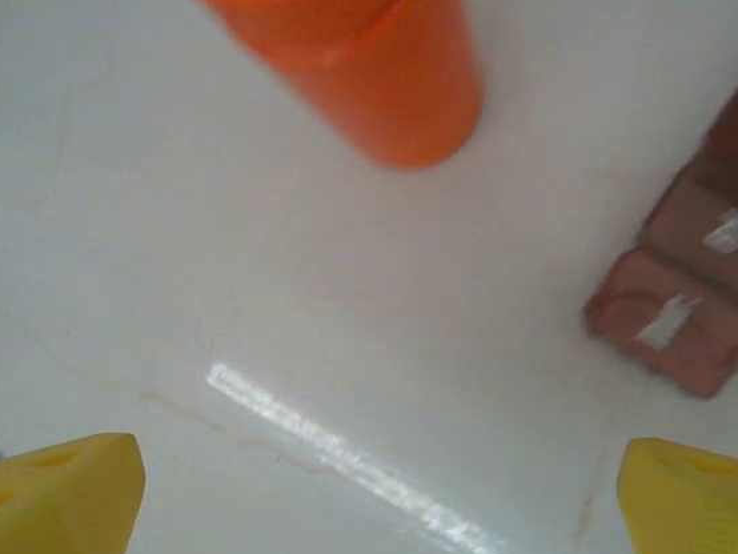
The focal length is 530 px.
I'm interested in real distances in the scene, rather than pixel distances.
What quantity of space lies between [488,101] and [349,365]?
106 millimetres

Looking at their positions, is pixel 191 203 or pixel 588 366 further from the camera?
pixel 191 203

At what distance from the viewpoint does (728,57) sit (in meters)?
0.160

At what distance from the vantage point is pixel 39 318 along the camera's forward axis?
0.778 feet

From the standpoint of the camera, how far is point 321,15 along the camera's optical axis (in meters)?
0.093

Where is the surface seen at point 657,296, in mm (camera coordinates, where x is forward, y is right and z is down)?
(142, 79, 5)

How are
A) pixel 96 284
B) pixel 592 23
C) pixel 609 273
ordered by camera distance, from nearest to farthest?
1. pixel 609 273
2. pixel 592 23
3. pixel 96 284

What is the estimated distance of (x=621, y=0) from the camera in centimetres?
17.0

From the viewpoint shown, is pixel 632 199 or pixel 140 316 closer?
pixel 632 199

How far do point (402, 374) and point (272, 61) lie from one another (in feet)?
0.373

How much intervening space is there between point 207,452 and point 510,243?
0.462ft

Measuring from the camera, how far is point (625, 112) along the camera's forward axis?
0.168 meters

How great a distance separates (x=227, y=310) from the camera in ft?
0.681

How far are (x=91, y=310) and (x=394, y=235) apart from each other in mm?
140

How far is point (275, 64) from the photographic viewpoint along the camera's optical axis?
0.366 ft

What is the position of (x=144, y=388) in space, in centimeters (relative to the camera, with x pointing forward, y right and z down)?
(21.7, -9.3, 4.6)

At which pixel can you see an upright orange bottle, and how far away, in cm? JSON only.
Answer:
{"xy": [363, 63], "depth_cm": 10.9}

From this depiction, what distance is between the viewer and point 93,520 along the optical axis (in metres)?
0.080

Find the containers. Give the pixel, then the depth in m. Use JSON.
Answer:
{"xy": [722, 233], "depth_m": 0.137}
